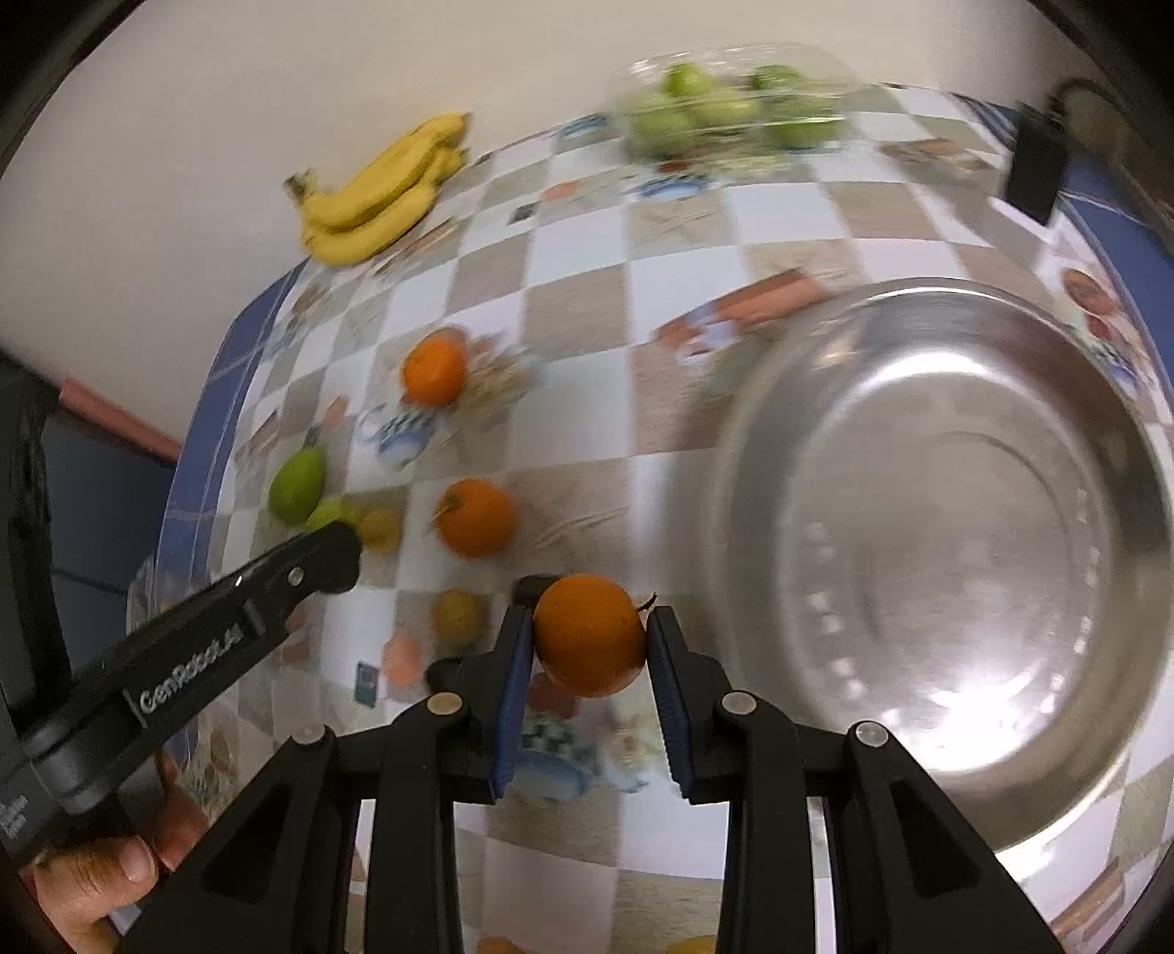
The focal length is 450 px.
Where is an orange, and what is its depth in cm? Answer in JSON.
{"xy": [588, 634], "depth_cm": 11.2}
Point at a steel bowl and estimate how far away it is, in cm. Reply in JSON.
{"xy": [939, 514], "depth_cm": 13.8}
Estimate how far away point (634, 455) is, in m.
0.20
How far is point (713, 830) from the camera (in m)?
0.14
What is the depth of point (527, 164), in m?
0.32
